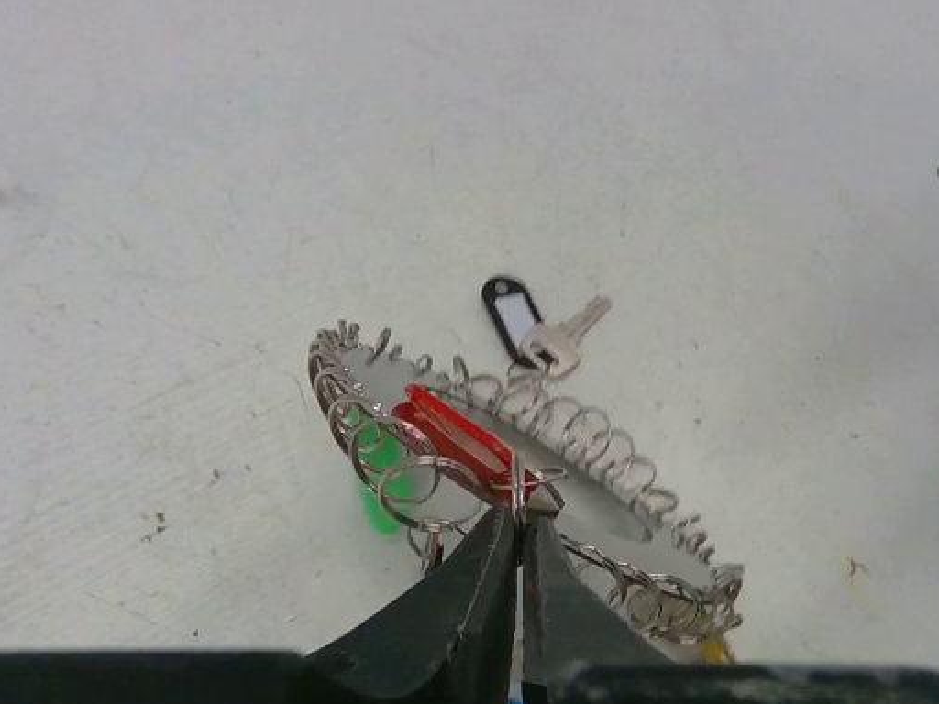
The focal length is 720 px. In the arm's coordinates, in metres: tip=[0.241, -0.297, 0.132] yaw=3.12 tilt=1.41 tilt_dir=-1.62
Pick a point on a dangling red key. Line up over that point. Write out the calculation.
Dangling red key: pixel (459, 439)
Going straight down, the gripper lands at: (478, 658)
Gap right in the picture: about -0.013 m
Gap up in the picture: about 0.022 m
Picture right, in the arm's axes = (cos(yaw), sin(yaw)) = (cos(3.12), sin(3.12)) = (-1.000, 0.022)
Picture up, in the arm's axes = (-sin(yaw), cos(yaw)) = (-0.022, -1.000)
Move = gap right * picture right + gap up * picture up = -0.013 * (-1.000, 0.022) + 0.022 * (-0.022, -1.000) = (0.013, -0.022) m
Goal = tip + move = (0.241, -0.297) + (0.013, -0.022) = (0.254, -0.319) m
Length of the move = sqrt(0.013^2 + (-0.022)^2) = 0.026 m
Lined up to begin with (within 0.02 m)? 0.026 >= 0.02, so no
